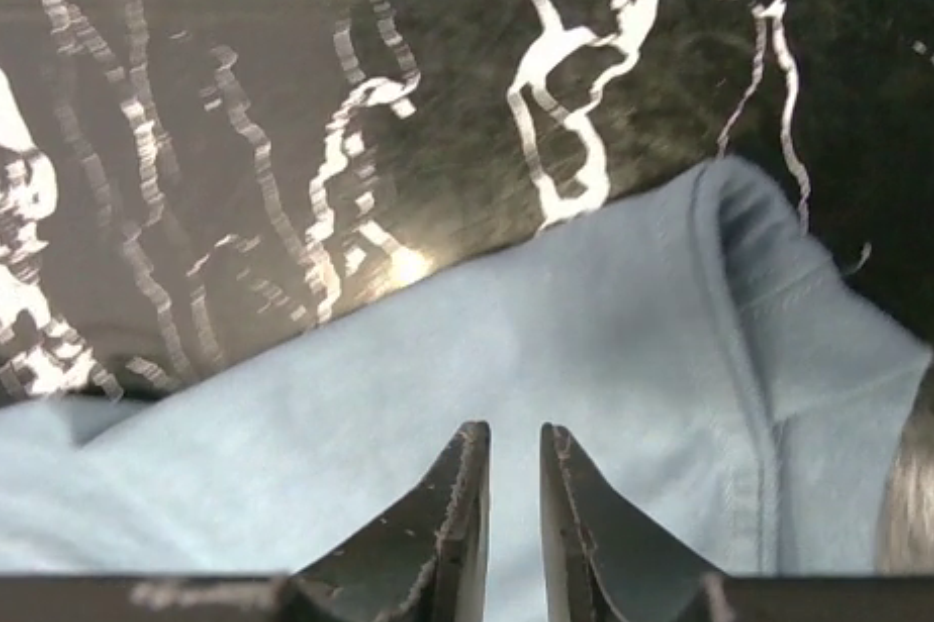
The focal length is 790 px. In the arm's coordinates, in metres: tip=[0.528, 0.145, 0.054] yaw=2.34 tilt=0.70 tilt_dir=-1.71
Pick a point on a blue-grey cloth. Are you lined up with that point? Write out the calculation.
Blue-grey cloth: at (678, 328)
Where the gripper would land if lowered vertically: (589, 374)
Gap right in the picture ≈ 0.020 m
Gap up in the picture ≈ 0.014 m
Picture right, in the arm's axes = (cos(yaw), sin(yaw)) = (cos(2.34), sin(2.34)) = (-0.696, 0.718)
Picture up, in the arm's axes = (-sin(yaw), cos(yaw)) = (-0.718, -0.696)
Move = gap right * picture right + gap up * picture up = 0.020 * (-0.696, 0.718) + 0.014 * (-0.718, -0.696) = (-0.024, 0.005) m
Target = tip + move = (0.528, 0.145) + (-0.024, 0.005) = (0.504, 0.150) m
Length of the move = sqrt((-0.024)^2 + 0.005^2) = 0.025 m
Lined up (within 0.02 m)? 0.025 >= 0.02, so no
